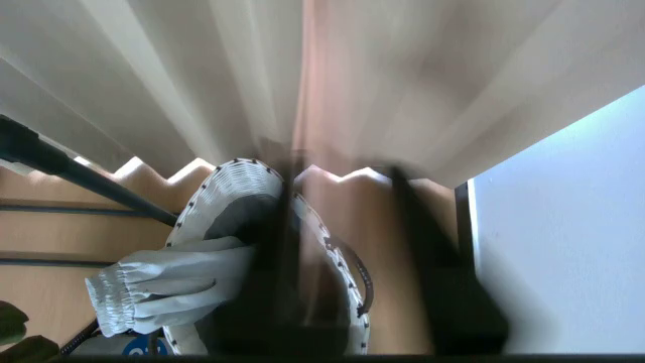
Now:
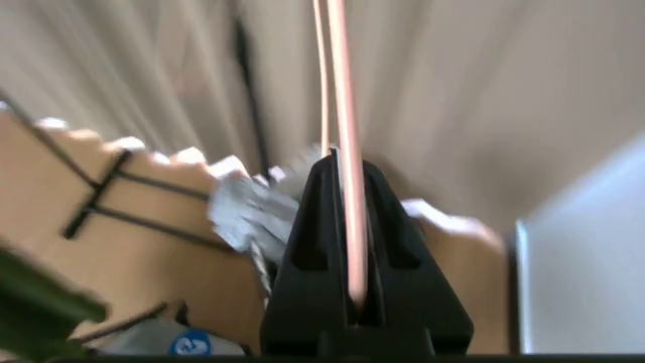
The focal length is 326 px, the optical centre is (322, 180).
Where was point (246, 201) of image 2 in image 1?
[132, 298]
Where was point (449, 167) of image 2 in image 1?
[390, 142]
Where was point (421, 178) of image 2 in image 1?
[361, 154]
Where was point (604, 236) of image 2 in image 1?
[557, 206]
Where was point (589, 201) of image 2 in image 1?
[541, 163]
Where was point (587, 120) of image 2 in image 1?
[543, 86]
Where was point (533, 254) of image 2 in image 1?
[484, 210]
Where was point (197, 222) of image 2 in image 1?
[114, 244]
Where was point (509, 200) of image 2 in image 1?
[457, 159]
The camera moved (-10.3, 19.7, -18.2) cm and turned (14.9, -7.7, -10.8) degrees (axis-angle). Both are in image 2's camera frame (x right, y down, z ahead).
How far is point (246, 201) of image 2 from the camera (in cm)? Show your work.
Same point in image 1: (132, 298)
Lens distortion: small
Corrected for the turn = (132, 298) rotated by (-14.9, 7.7, 10.8) degrees = (141, 354)
Shift in y = 354 - 201 = 153 px
Pixels from centre = 354 - 180 = 174 px
Depth = (focal length * move down - pixels from centre * move ahead) / shift = (326 * 19.7 - 174 * (-18.2)) / 153 = (6422.2 - (-3166.8)) / 153 = 9589 / 153 = 62.7 cm
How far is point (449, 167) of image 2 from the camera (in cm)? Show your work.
Same point in image 1: (390, 142)
Lens distortion: small
Corrected for the turn = (390, 142) rotated by (-14.9, 7.7, 10.8) degrees = (436, 246)
Shift in y = 246 - 167 = 79 px
Pixels from centre = 246 - 180 = 66 px
Depth = (focal length * move down - pixels from centre * move ahead) / shift = (326 * 19.7 - 66 * (-18.2)) / 79 = (6422.2 - (-1201.2)) / 79 = 7623.4 / 79 = 96.5 cm
